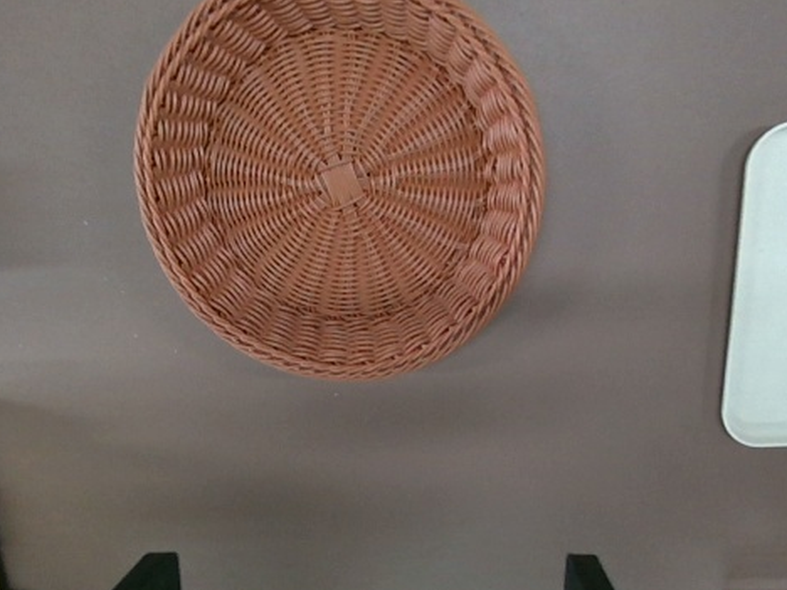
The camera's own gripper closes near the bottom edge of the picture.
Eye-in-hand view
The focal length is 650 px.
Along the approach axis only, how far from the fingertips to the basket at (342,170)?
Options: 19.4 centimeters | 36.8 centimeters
36.8 centimeters
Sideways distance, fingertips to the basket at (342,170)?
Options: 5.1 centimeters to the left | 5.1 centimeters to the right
5.1 centimeters to the left
